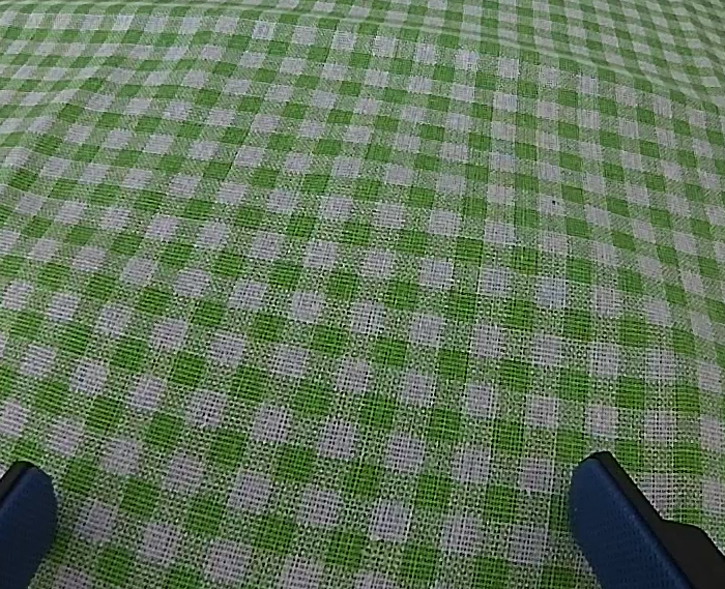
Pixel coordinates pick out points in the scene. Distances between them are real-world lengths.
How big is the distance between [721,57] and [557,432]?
189 mm

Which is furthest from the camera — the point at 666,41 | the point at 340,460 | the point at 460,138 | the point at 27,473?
the point at 666,41

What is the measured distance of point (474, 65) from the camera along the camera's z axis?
199 millimetres

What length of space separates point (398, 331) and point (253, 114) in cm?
8.3

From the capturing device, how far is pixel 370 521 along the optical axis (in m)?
0.12

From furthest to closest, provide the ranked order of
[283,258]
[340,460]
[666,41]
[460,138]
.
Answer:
[666,41] > [460,138] > [283,258] > [340,460]

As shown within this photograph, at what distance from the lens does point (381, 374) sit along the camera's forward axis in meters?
0.13

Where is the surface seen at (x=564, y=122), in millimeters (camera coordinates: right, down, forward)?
(63, -52, 185)

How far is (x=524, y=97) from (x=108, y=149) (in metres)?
0.13

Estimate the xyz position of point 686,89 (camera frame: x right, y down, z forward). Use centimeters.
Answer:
(11.9, -7.3, 20.2)

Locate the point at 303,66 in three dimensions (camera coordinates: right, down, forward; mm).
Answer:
(-18, -73, 194)

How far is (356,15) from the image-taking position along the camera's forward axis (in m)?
0.21

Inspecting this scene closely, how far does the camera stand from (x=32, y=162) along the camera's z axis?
0.17m

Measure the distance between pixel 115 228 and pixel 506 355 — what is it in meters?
0.10

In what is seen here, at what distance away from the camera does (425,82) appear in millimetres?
192

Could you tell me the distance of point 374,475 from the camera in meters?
0.12

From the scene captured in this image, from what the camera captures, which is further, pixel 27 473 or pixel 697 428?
pixel 697 428

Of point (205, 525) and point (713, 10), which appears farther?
point (713, 10)

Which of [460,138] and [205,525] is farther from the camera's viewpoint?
[460,138]

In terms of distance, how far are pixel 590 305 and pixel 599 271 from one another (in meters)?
0.01

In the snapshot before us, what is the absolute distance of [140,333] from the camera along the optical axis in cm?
13.6

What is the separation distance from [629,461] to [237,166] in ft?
0.40

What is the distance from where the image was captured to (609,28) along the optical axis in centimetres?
22.2
